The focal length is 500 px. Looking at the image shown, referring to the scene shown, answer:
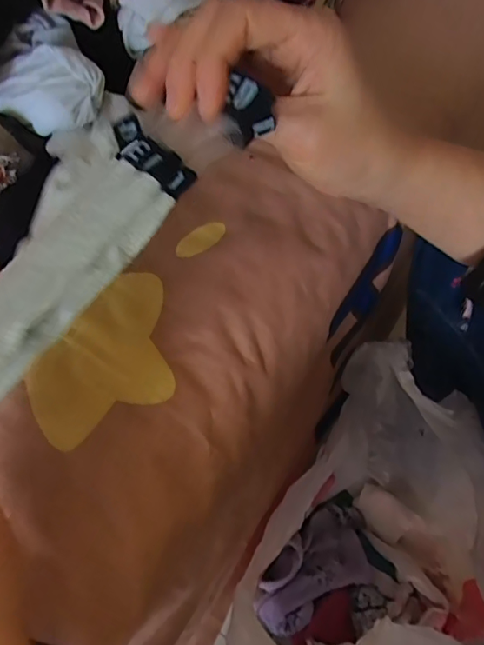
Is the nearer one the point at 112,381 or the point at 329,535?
the point at 112,381

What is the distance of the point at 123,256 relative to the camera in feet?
0.68

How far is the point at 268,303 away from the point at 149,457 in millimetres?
113

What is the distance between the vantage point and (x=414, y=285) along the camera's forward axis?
1.367ft

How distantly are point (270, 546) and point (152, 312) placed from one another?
251mm

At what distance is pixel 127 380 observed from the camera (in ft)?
0.90

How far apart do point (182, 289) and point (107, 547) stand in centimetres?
14.2

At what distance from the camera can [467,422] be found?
0.43 metres

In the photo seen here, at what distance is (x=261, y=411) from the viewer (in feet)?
1.02

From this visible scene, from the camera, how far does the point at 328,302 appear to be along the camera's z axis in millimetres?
342

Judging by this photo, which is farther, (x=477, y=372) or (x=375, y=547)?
(x=375, y=547)

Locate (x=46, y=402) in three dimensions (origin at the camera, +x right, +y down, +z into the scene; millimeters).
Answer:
(-103, 42, 269)

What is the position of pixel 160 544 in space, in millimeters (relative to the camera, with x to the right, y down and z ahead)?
(-42, 115, 265)

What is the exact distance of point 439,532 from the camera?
60.7 cm

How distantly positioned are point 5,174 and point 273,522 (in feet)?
1.15

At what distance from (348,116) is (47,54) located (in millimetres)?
205

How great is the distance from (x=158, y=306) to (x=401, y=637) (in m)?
0.30

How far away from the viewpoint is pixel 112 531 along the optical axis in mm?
251

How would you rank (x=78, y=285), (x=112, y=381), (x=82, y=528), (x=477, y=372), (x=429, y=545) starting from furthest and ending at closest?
(x=429, y=545) → (x=477, y=372) → (x=112, y=381) → (x=82, y=528) → (x=78, y=285)

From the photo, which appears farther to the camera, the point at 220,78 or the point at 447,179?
the point at 447,179

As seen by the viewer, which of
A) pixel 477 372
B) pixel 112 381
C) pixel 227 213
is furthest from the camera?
pixel 477 372

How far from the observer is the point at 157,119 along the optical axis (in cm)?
22.6

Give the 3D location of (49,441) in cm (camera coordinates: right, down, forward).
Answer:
(-9.7, 6.0, 25.9)
